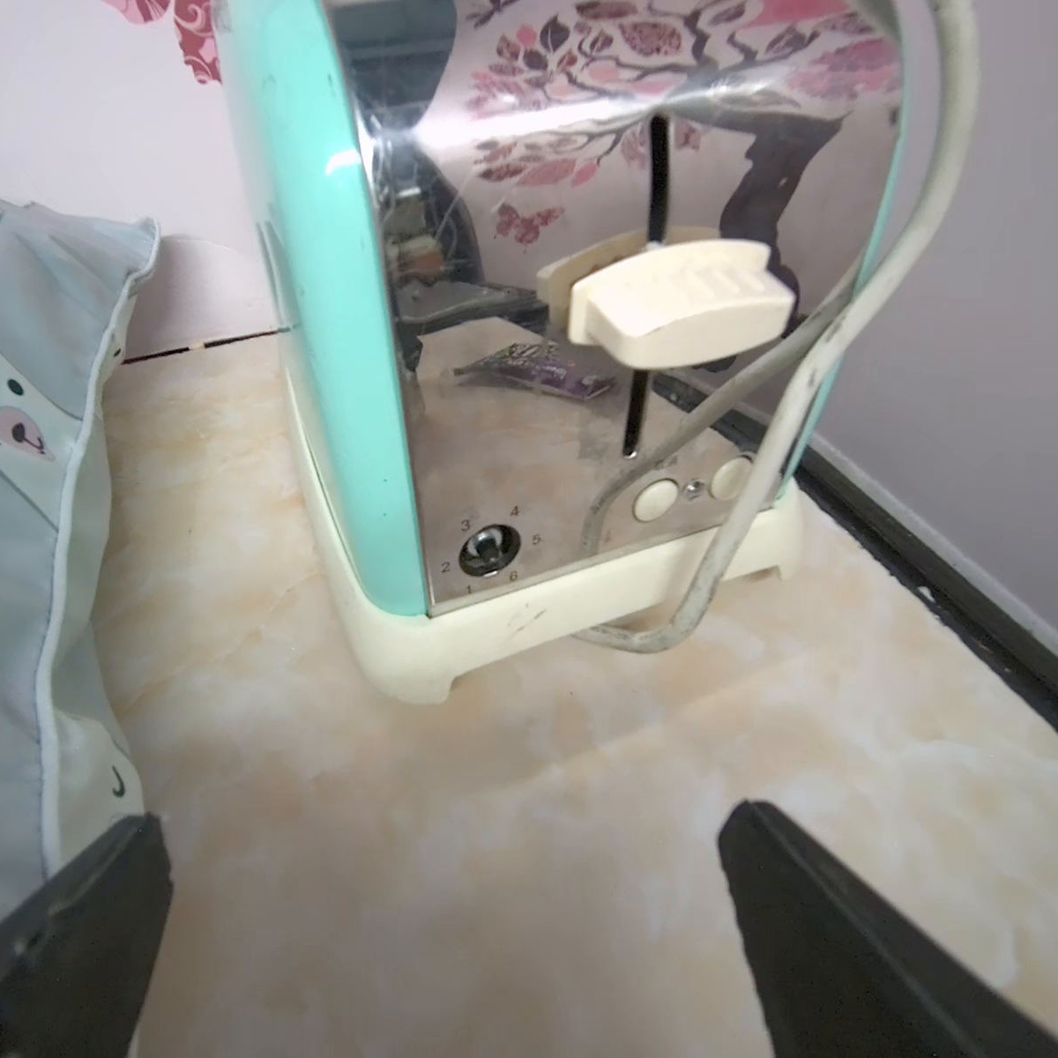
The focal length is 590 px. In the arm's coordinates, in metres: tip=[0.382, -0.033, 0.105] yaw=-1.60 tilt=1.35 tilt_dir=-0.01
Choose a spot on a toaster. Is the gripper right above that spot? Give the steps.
Toaster: at (319, 320)
Going straight down, the gripper lands at: (483, 1025)
Error right in the image ≈ -0.026 m
Error up in the image ≈ 0.084 m
Image right, in the arm's axes = (cos(yaw), sin(yaw)) = (cos(-1.60), sin(-1.60)) = (-0.029, -1.000)
Image up, in the arm's axes = (-sin(yaw), cos(yaw)) = (1.000, -0.029)
Move = error right * image right + error up * image up = -0.026 * (-0.029, -1.000) + 0.084 * (1.000, -0.029) = (0.085, 0.024) m
New position = tip + move = (0.382, -0.033) + (0.085, 0.024) = (0.467, -0.009) m
Length of the move = sqrt(0.085^2 + 0.024^2) = 0.088 m
Lined up (within 0.02 m)? 0.088 >= 0.02, so no
